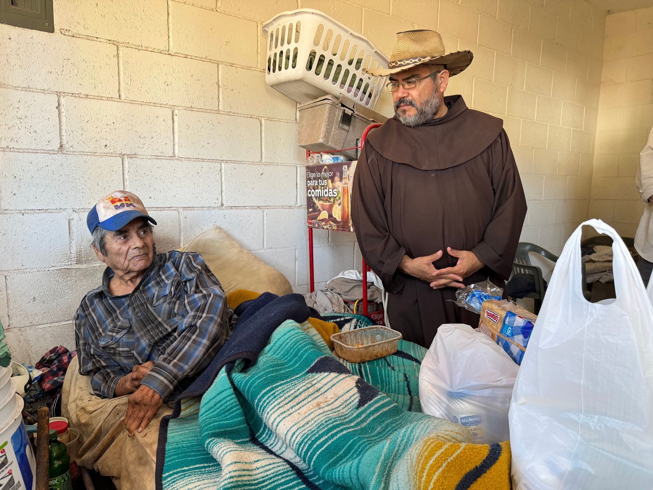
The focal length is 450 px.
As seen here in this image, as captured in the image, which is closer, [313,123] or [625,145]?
[313,123]

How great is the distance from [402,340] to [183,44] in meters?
1.67

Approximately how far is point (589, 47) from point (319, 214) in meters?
3.63

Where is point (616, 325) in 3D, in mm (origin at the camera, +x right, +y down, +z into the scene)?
(354, 99, 543)

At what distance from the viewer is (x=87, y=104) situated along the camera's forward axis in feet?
6.23

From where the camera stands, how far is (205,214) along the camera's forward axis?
7.43ft

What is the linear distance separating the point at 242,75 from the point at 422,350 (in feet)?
5.43

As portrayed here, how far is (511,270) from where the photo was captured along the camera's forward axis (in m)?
1.85

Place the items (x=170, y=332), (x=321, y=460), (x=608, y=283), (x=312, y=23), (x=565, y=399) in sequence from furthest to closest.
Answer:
(x=608, y=283) > (x=312, y=23) > (x=170, y=332) > (x=321, y=460) > (x=565, y=399)

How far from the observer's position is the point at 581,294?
0.58 metres

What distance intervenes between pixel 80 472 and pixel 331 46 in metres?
1.98

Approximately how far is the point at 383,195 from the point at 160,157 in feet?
3.48

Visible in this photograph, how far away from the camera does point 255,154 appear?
2389 millimetres

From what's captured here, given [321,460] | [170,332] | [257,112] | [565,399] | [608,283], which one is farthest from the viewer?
[608,283]

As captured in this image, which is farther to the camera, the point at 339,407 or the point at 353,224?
the point at 353,224

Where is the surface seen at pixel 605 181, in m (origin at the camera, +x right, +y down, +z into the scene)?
(2.80, -0.63, 4.47)

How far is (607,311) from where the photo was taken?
1.81 feet

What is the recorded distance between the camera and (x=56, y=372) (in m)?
1.87

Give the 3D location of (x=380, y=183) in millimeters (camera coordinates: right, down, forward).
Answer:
(238, -271, 1952)

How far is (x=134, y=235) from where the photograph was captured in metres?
1.63

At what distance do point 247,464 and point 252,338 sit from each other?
397 mm

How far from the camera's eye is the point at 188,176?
219 centimetres
